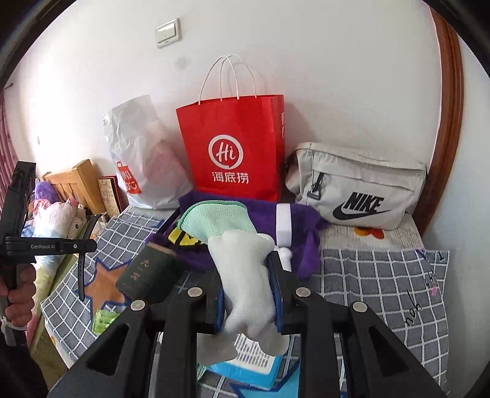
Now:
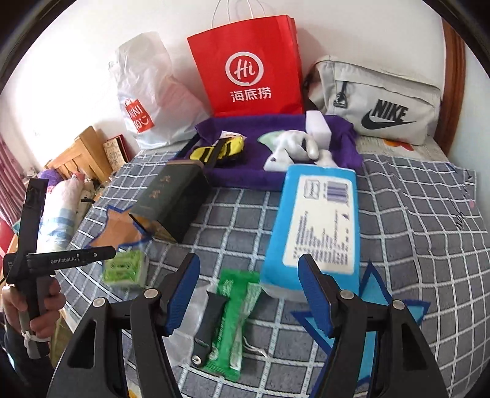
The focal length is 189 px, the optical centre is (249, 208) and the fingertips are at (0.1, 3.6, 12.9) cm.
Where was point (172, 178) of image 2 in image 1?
[150, 263]
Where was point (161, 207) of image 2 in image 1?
[139, 290]
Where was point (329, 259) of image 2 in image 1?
[252, 362]
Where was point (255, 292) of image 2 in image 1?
[202, 369]
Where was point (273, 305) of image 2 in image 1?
[217, 377]
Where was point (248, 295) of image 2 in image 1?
[198, 368]
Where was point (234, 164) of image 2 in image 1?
[205, 249]
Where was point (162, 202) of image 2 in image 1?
[141, 286]
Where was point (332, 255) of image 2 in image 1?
[256, 359]
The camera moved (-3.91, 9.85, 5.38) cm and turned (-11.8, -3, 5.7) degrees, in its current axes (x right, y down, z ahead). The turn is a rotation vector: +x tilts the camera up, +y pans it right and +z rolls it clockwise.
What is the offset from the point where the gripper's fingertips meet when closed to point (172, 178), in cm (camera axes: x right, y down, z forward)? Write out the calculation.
In image 1: (150, 263)
Lens distortion: too large to triangulate
Depth: about 26.5 cm
Right of the camera: about -11.5 cm
Down from the camera: about -4.5 cm
From the fingertips = (right, down, depth) - fingertips = (-11.5, -4.5, 26.5) - (0.1, 3.6, 12.9) = (-11.6, -8.1, 13.6) cm
Would the fingertips close on that exact spot? no
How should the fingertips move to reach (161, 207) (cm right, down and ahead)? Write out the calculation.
In image 1: (139, 290)
Lens distortion: too large to triangulate
Depth: about 22.9 cm
Right of the camera: about -11.5 cm
Down from the camera: about -0.1 cm
From the fingertips = (right, down, depth) - fingertips = (-11.5, -0.1, 22.9) - (0.1, 3.6, 12.9) = (-11.6, -3.7, 10.0) cm
Would the fingertips close on that exact spot? no
